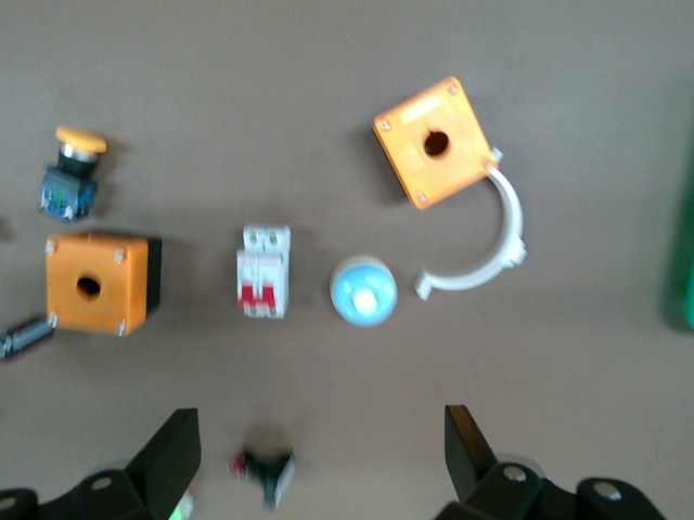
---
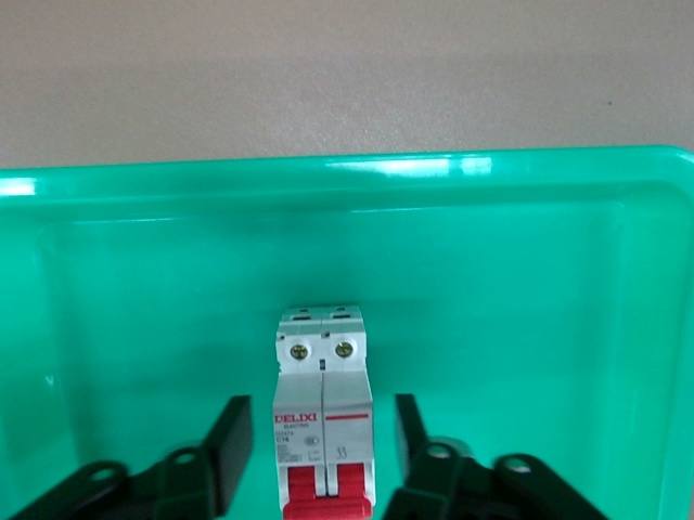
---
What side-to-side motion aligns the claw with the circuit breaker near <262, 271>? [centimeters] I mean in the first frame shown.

6.0cm left.

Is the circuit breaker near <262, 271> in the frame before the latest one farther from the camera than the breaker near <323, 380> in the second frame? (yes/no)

Yes.

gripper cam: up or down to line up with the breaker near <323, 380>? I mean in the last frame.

Up.

